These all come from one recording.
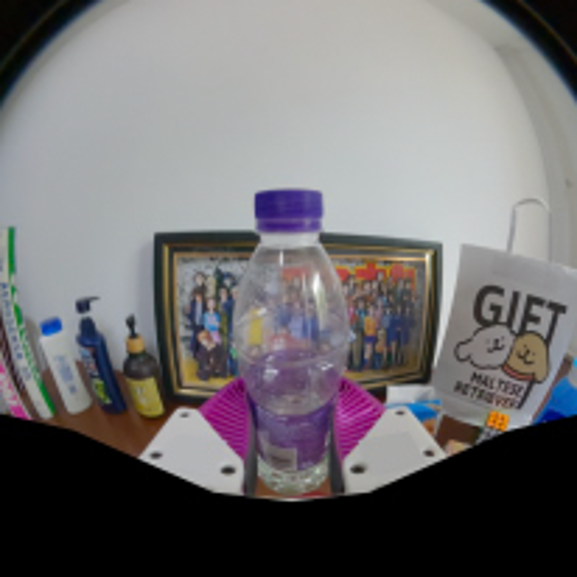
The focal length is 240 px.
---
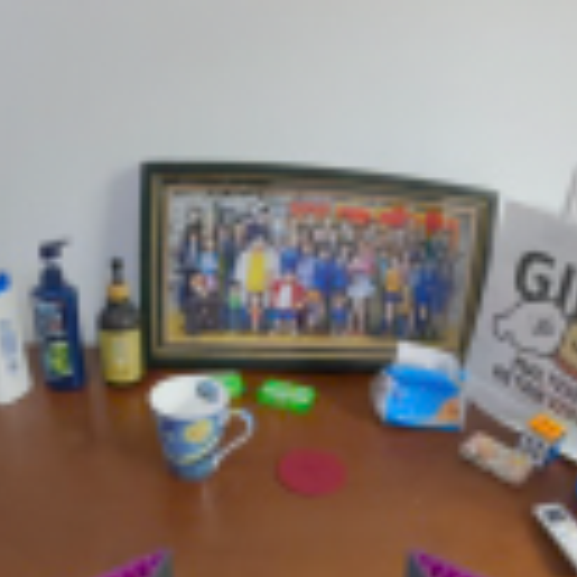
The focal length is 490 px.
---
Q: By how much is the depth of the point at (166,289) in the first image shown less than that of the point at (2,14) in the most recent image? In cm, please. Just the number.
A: 23.7
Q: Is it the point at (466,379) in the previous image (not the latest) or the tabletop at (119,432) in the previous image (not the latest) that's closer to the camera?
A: tabletop at (119,432) in the previous image (not the latest)
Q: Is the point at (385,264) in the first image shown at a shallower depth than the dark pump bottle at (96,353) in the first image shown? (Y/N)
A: N
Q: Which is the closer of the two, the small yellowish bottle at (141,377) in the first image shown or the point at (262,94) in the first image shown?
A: small yellowish bottle at (141,377) in the first image shown
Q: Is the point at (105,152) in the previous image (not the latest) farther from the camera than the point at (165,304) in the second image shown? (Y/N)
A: N
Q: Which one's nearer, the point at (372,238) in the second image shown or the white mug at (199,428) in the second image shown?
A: white mug at (199,428) in the second image shown
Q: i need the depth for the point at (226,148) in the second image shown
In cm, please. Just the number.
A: 79.9
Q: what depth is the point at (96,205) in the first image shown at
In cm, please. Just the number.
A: 41.7
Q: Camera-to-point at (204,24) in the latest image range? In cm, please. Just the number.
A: 72.5
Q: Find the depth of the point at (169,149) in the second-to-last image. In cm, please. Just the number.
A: 41.9
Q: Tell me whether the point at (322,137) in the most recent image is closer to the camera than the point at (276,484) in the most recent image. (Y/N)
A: N
